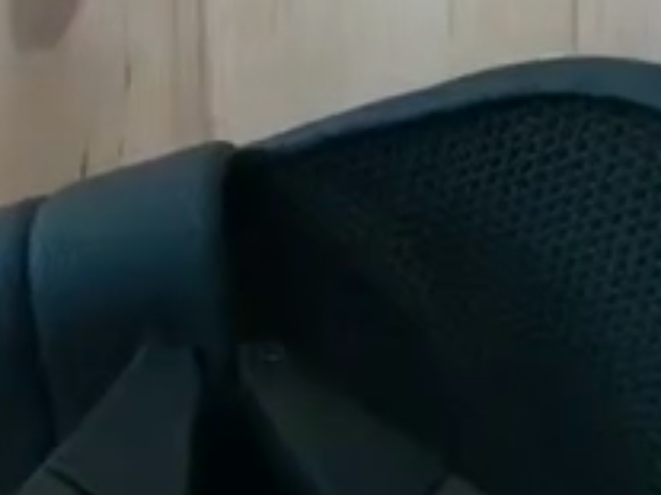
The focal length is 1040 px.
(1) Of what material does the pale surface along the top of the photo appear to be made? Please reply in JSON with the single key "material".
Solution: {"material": "wood"}
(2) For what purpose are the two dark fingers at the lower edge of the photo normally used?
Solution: They are normally used to grasp and hold objects.
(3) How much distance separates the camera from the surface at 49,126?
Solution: 17.0 cm
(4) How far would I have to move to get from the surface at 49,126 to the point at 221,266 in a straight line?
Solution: 8.1 cm
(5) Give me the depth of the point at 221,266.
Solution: 10.0 cm
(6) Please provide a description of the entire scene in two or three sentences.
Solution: A dark, bluish item with a smooth raised rim and a textured, mesh-like area fills most of the view, and much of its interior is in deep shadow. Behind it lies a pale surface with visible wood grain. Two dark gripper fingers extend into view from the lower edge.
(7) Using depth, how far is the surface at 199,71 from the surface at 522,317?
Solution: 7.5 cm
